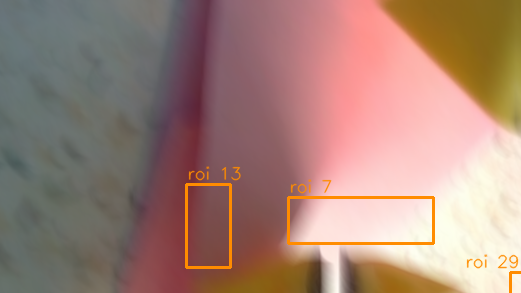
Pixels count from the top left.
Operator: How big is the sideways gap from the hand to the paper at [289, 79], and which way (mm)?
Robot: left: 9 millimeters
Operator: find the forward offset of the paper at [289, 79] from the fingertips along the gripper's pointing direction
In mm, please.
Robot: about 16 millimeters
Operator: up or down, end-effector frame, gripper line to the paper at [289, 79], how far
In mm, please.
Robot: up: 33 millimeters
